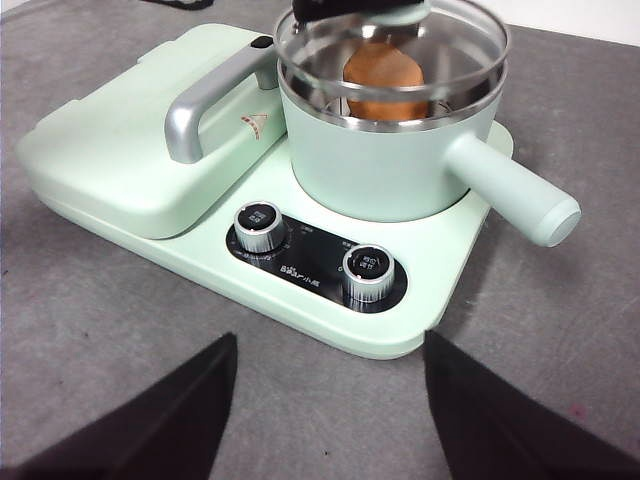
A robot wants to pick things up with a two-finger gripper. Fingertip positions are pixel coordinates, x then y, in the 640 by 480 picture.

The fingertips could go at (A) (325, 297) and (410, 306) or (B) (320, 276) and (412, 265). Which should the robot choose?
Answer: B

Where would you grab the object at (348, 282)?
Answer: [[328, 274], [410, 280]]

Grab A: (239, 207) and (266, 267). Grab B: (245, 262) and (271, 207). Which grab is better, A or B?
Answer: A

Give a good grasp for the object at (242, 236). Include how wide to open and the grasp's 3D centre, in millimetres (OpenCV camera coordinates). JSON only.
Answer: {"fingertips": [[240, 199], [285, 271]], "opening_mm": 78, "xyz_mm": [-47, -4, 320]}

